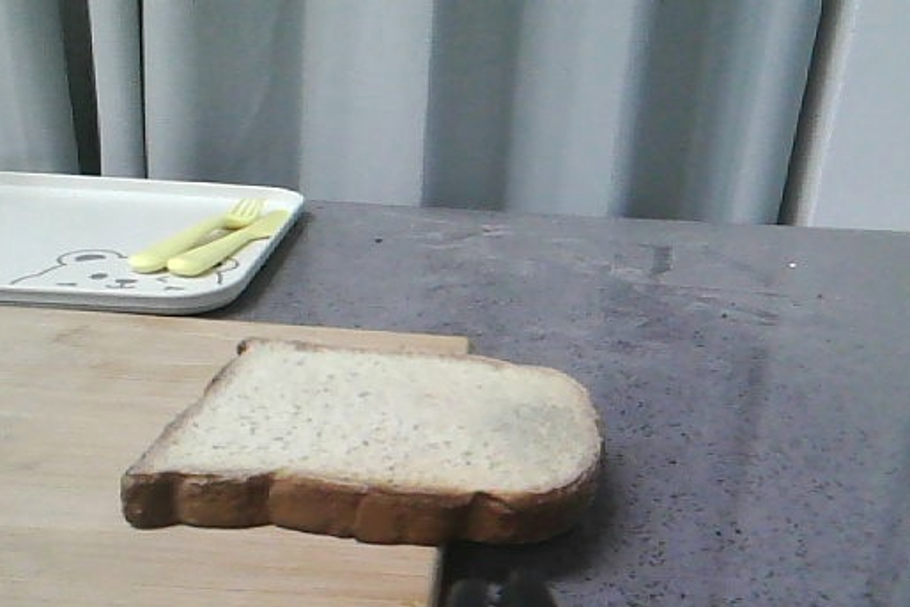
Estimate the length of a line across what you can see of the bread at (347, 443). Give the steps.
Physical span ≈ 13.4 cm
Opposite edges: (165, 431), (598, 460)
Span in pixels = √((598 - 165)² + (460 - 431)²) = 434 px
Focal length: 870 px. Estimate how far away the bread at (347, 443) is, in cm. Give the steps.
Depth = focal length × physical span / span in pixels = 870 × 13.4 / 434 = 26.9 cm
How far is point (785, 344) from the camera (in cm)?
46.5
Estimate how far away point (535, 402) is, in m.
0.30
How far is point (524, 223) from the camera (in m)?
0.68
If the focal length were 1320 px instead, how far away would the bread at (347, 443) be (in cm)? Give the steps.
Depth = focal length × physical span / span in pixels = 1320 × 13.4 / 434 = 40.8 cm
